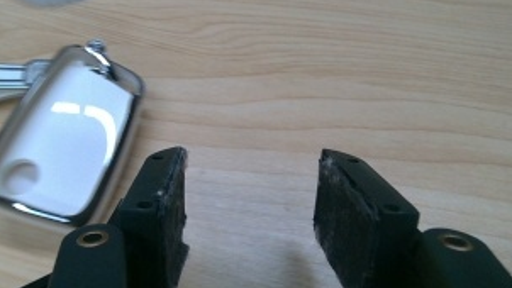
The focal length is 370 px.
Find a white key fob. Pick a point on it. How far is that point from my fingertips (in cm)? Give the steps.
Where the fingertips would meet: at (250, 194), depth: about 11.2 cm
White key fob: at (51, 161), depth: about 12.2 cm
Forward = object depth - fingertip depth = 12.2 - 11.2 = 1.0 cm
Right of the fingertips: about -6.5 cm
Down from the fingertips: about -1.0 cm
Total distance = sqrt(forward^2 + right^2 + down^2) = sqrt(1.0^2 + (-6.5)^2 + (-1.0)^2) = 6.7 cm
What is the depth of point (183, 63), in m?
0.17
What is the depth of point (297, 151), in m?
0.14
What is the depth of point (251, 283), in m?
0.12
